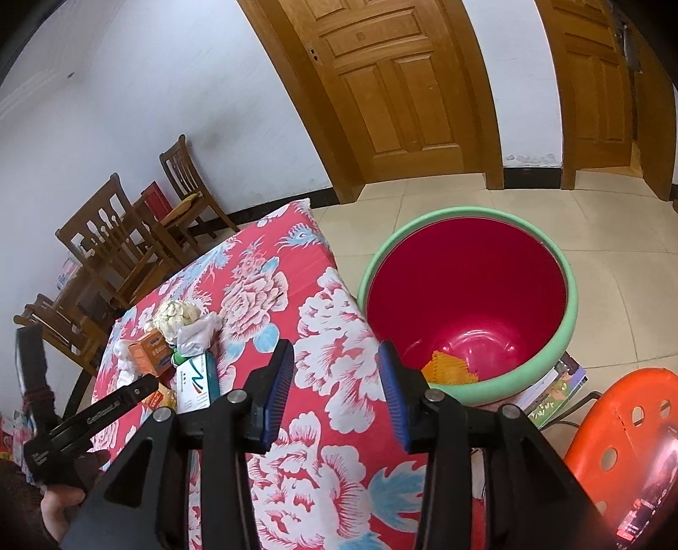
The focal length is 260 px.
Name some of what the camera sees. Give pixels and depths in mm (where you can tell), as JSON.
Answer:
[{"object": "orange wrapper", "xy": [449, 368], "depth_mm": 373}, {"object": "orange plastic stool", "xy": [623, 427]}]

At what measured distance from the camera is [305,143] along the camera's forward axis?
1.355m

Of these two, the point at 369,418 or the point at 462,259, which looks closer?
the point at 369,418

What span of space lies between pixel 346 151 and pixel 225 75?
3.015 feet

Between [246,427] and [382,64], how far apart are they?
5.059ft

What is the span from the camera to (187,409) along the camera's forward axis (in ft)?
0.671

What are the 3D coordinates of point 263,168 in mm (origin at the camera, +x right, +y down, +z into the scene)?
(-486, -748, 1576)

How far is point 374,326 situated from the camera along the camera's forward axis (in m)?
0.309

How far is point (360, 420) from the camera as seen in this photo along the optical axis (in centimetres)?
16.8

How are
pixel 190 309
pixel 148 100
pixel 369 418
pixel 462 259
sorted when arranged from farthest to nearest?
pixel 148 100 > pixel 462 259 > pixel 190 309 > pixel 369 418

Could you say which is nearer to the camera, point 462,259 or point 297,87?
point 462,259

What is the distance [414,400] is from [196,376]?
0.787 ft

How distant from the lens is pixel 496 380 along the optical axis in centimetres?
15.6

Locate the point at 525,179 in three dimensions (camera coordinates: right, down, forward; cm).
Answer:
(97.1, -51.9, 100.6)

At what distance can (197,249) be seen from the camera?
166.4 cm

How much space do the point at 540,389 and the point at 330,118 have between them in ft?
5.070

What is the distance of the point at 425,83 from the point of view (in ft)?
3.353

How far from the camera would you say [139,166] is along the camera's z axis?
1.828 m
